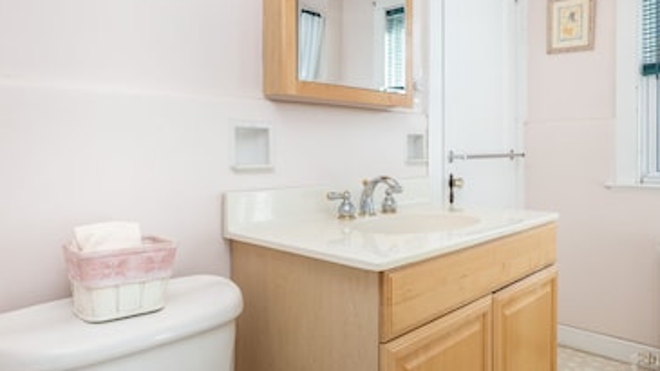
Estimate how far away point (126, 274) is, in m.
0.874
